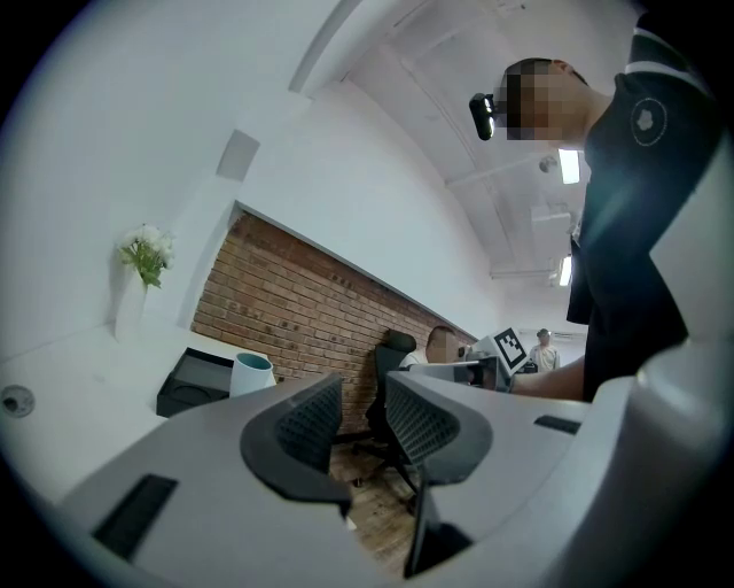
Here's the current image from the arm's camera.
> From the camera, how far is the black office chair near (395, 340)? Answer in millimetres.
1373
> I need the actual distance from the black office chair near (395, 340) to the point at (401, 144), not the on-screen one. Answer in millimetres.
1875
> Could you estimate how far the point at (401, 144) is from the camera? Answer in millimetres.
1396
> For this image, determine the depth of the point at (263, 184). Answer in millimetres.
744
